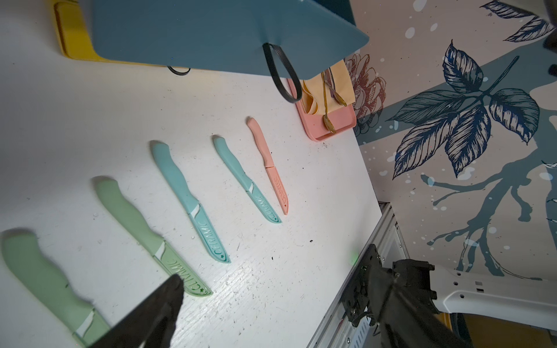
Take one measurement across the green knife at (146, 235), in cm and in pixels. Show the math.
Actual size ~ 16.6 cm
Opposite edges: (96, 177), (199, 296)
Size in pixels = sqrt((199 - 96)**2 + (296 - 177)**2) = 157 px
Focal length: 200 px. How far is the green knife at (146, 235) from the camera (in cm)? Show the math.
Depth = focal length * actual size / size in pixels = 200 * 16.6 / 157 = 21.1 cm
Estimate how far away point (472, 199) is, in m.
0.555
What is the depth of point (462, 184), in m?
0.558
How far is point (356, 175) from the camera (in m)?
0.575
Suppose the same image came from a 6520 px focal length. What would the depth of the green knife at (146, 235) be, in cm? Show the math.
Depth = focal length * actual size / size in pixels = 6520 * 16.6 / 157 = 689.4 cm
